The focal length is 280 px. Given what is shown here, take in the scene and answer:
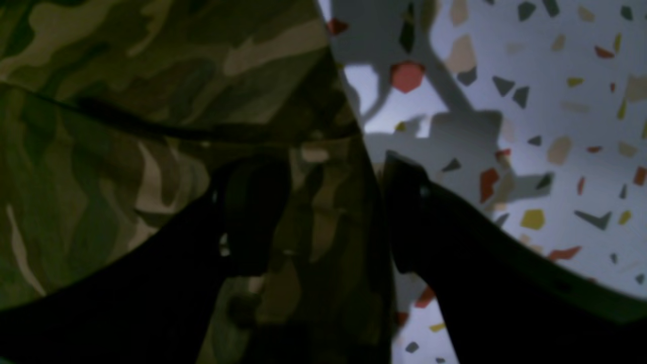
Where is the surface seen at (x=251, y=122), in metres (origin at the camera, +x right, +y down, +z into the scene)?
(-0.028, -0.023, 0.107)

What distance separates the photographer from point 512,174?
136mm

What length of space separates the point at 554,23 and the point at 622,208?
105mm

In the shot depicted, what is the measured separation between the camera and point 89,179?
0.339 ft

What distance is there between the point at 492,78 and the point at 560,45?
0.035 metres

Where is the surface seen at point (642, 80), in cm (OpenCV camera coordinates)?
(15.2, -4.9, 12.9)

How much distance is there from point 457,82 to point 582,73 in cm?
6.3

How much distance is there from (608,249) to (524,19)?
132 millimetres

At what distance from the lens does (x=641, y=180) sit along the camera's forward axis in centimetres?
14.2

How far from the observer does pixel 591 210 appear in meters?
0.145

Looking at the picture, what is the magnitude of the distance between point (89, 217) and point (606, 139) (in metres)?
0.235

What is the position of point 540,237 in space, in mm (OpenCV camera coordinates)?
(114, 29, 145)

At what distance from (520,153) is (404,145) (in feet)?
0.198

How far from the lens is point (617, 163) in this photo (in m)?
0.140

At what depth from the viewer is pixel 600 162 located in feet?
0.459

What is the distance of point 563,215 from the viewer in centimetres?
14.4

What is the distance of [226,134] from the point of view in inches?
4.21

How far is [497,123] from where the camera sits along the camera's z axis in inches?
5.14
